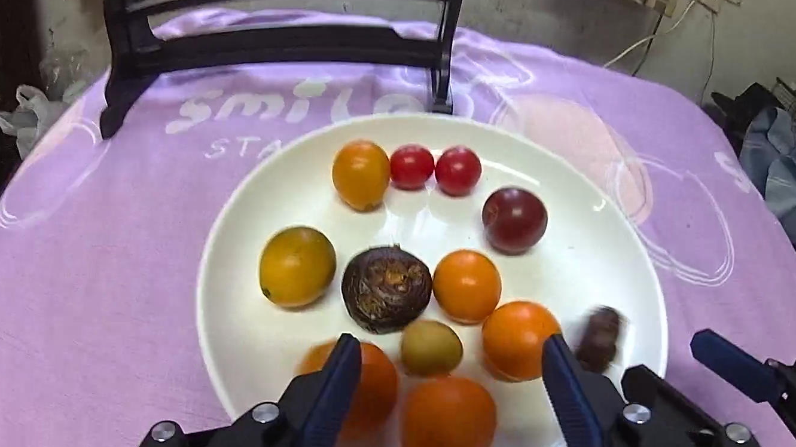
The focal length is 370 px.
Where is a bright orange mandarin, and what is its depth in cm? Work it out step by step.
Position in the image: (467, 284)
Opposite edges: (467, 250), (467, 323)
Size in the image = 323 - 250 = 73 px
True size ≈ 3.6 cm
Distance = focal length * true size / size in the image = 370 * 3.6 / 73 = 18.2 cm
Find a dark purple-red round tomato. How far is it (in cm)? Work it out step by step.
Position in the image: (514, 214)
Opposite edges: (514, 187), (514, 254)
Size in the image = 254 - 187 = 67 px
True size ≈ 4.0 cm
Distance = focal length * true size / size in the image = 370 * 4.0 / 67 = 22.1 cm
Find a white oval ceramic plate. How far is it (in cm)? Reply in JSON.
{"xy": [590, 260], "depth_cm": 23.4}
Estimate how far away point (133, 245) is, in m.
0.18
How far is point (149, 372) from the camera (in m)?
0.14
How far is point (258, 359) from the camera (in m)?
0.15
